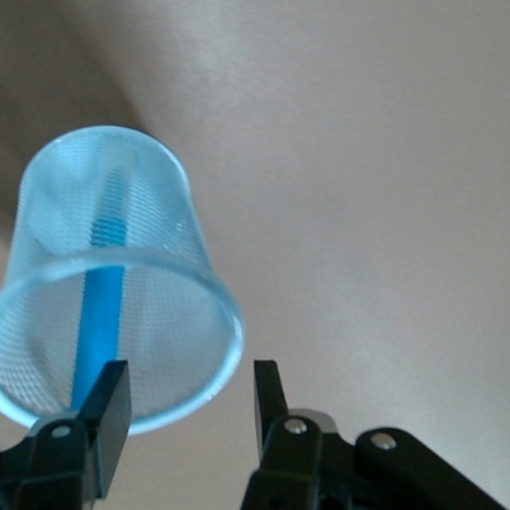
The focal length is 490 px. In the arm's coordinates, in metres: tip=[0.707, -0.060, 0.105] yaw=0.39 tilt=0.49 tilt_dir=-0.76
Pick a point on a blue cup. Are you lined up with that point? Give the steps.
Blue cup: at (107, 283)
Going straight down, the gripper lands at: (165, 271)
Error right in the picture ≈ -0.023 m
Error up in the picture ≈ 0.015 m (as if seen from straight overhead; perspective puts the point's pixel below the landing spot)
Picture right, in the arm's axes = (cos(yaw), sin(yaw)) = (cos(0.39), sin(0.39)) = (0.925, 0.380)
Picture up, in the arm's axes = (-sin(yaw), cos(yaw)) = (-0.380, 0.925)
Move = error right × picture right + error up × picture up = -0.023 × (0.925, 0.380) + 0.015 × (-0.380, 0.925) = (-0.027, 0.005) m
New position = tip + move = (0.707, -0.060) + (-0.027, 0.005) = (0.680, -0.055) m
Distance to move = √((-0.027)² + 0.005²) = 0.027 m
Lined up (within 0.02 m)? 0.027 ≥ 0.02, so no
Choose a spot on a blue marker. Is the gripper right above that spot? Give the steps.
Blue marker: at (95, 326)
Going straight down, the gripper lands at: (165, 271)
Error right in the picture ≈ -0.029 m
Error up in the picture ≈ 0.005 m (as if seen from straight overhead; perspective puts the point's pixel below the landing spot)
Picture right, in the arm's axes = (cos(yaw), sin(yaw)) = (cos(0.39), sin(0.39)) = (0.925, 0.380)
Picture up, in the arm's axes = (-sin(yaw), cos(yaw)) = (-0.380, 0.925)
Move = error right × picture right + error up × picture up = -0.029 × (0.925, 0.380) + 0.005 × (-0.380, 0.925) = (-0.029, -0.006) m
New position = tip + move = (0.707, -0.060) + (-0.029, -0.006) = (0.678, -0.066) m
Distance to move = √((-0.029)² + (-0.006)²) = 0.030 m
Lined up (within 0.02 m)? 0.030 ≥ 0.02, so no
